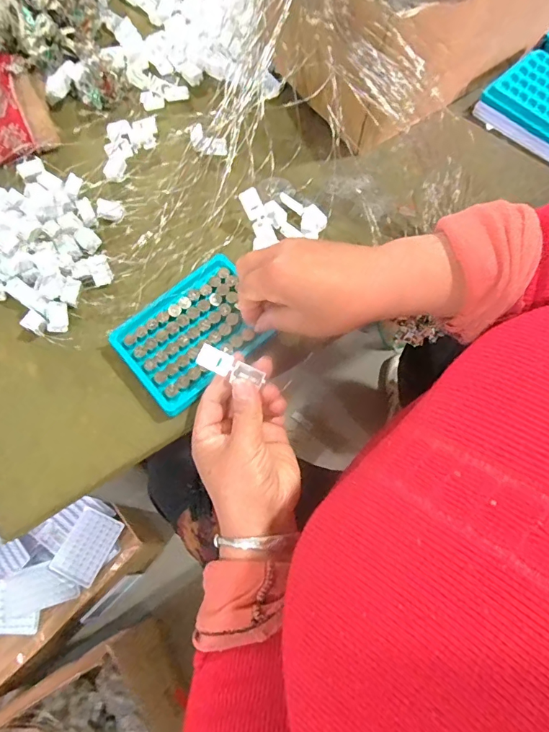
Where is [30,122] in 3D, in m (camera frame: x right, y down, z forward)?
(-0.274, -0.273, 0.504)

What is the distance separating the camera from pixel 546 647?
15.1 cm

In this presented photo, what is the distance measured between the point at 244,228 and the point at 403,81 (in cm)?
18.8

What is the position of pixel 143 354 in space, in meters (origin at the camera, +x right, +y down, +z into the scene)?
(-0.115, -0.010, 0.389)

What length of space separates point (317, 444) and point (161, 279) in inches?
29.53

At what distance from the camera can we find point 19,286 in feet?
1.387

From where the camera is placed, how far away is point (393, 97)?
14.84 inches

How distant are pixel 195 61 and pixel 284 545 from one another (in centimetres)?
55.3

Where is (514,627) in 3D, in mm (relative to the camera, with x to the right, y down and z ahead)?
(86, 94, 161)

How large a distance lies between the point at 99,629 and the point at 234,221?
95.3 centimetres

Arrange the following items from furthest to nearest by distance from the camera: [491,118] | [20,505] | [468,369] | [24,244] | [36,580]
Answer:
1. [36,580]
2. [491,118]
3. [24,244]
4. [20,505]
5. [468,369]

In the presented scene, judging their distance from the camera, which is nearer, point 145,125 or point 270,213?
point 270,213

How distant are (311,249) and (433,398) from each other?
0.137 metres

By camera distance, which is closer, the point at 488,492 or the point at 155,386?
the point at 488,492

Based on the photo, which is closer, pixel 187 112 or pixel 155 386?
pixel 155 386

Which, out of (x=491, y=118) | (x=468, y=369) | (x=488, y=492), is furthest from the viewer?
(x=491, y=118)

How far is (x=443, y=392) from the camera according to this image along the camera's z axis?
263 mm

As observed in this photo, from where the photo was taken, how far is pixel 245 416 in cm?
34.6

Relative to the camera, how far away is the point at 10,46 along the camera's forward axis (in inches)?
21.72

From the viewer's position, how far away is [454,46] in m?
0.427

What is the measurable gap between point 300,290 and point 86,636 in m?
0.999

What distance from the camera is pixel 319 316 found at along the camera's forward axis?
338 millimetres

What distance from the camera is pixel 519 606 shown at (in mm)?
164
